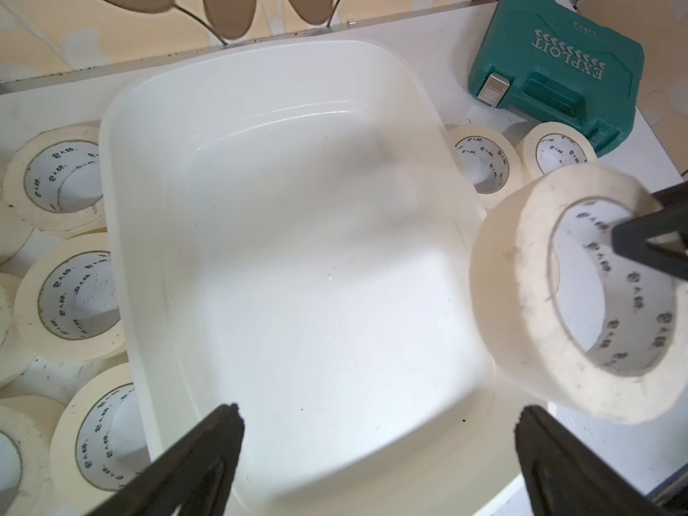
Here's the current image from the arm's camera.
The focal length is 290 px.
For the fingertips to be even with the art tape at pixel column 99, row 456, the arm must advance 9.6 centimetres.
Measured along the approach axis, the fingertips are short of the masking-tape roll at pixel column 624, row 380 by 3.1 centimetres.
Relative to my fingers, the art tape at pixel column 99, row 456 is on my left.
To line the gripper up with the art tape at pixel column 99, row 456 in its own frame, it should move 25.7 centimetres to the left and 18.3 centimetres down.
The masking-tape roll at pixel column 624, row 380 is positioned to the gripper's right.
